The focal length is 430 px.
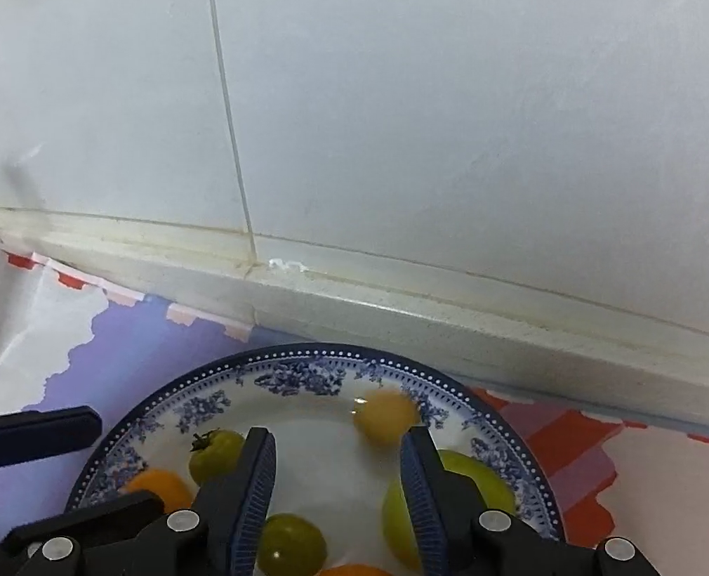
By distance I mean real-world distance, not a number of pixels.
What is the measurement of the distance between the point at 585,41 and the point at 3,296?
37.3cm

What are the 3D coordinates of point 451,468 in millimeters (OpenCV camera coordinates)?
(33, 61, 135)

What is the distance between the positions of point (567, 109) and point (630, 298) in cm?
9.1

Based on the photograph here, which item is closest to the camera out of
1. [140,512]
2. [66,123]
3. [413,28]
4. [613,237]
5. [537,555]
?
[537,555]

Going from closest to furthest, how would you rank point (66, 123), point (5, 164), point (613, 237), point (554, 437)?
1. point (613, 237)
2. point (554, 437)
3. point (66, 123)
4. point (5, 164)

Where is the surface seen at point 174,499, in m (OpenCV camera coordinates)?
(-0.069, 0.080, 0.141)

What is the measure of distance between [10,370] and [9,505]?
11.2 centimetres

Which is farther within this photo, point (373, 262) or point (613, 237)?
point (373, 262)

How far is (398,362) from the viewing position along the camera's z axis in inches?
8.43

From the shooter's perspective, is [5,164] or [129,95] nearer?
[129,95]

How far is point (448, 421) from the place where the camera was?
0.624ft

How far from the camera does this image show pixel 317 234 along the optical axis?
21.1 cm

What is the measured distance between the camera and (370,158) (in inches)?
6.92

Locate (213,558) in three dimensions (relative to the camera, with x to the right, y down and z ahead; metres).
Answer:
(-0.026, 0.050, 0.066)

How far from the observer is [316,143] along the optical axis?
0.179 m

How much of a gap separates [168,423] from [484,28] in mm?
217

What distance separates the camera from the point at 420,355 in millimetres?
216

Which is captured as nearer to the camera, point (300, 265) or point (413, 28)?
point (413, 28)

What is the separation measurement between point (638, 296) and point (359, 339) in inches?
5.56

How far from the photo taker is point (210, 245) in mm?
239

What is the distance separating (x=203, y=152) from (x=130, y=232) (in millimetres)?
96

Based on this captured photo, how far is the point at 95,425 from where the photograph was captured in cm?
13.5

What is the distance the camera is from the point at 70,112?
0.688 feet
